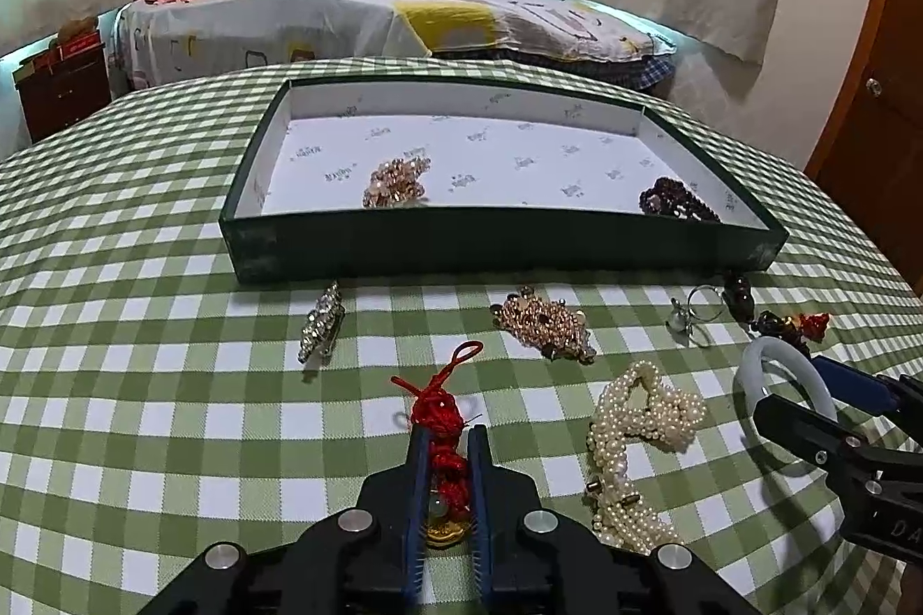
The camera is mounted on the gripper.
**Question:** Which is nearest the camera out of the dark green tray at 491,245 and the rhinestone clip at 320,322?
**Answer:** The rhinestone clip

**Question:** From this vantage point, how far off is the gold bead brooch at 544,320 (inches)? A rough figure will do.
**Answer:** About 7 inches

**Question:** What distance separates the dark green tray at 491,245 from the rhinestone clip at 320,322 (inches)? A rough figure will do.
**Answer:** About 3 inches

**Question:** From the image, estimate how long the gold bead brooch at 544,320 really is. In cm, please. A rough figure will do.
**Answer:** About 4 centimeters

